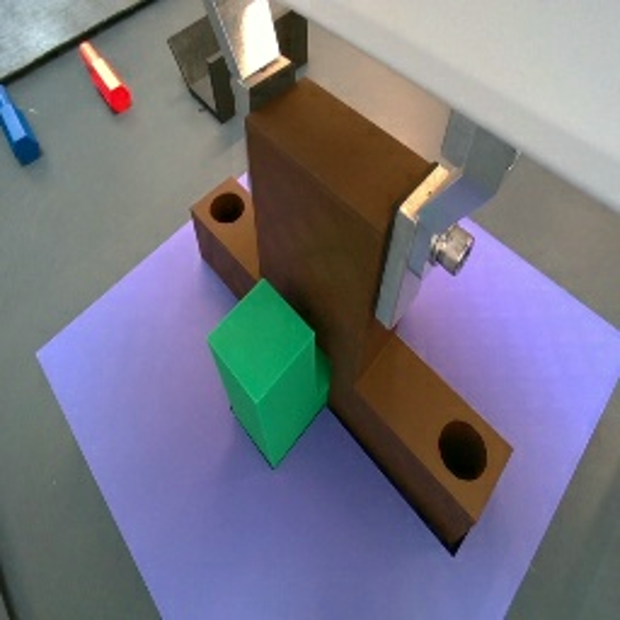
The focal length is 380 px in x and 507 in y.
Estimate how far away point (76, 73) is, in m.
0.438
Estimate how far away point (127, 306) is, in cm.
22.1
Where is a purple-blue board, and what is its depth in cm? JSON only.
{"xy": [204, 517], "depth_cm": 16.9}
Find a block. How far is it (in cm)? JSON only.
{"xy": [274, 376], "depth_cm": 13.6}
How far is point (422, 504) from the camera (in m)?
0.169
